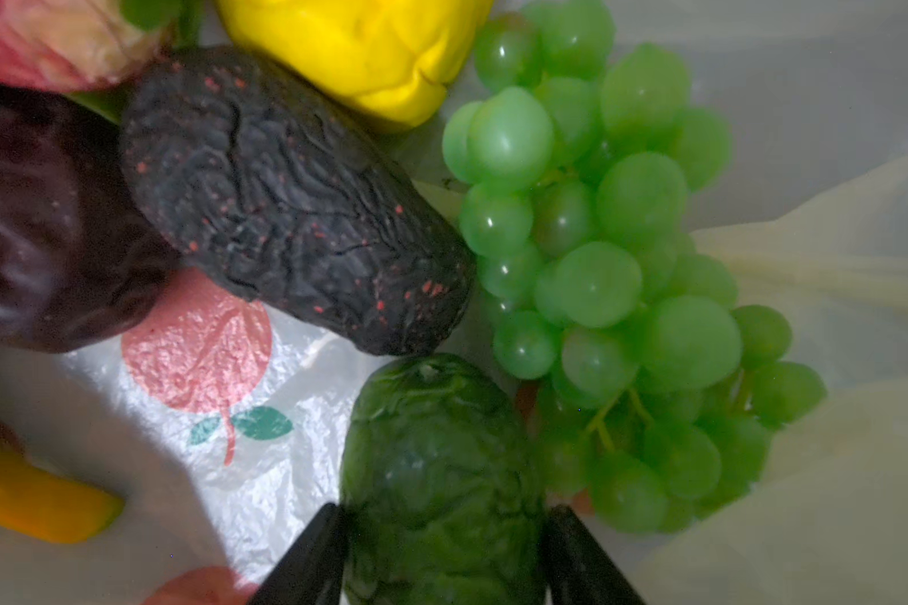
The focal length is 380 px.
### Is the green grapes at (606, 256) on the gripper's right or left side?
right

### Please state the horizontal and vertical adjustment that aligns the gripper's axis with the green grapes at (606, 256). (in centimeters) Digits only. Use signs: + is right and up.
(3.5, 5.8)

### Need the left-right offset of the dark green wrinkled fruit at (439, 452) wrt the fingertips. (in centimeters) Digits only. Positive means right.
-0.1

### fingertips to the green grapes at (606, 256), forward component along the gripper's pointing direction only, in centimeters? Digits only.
1.6

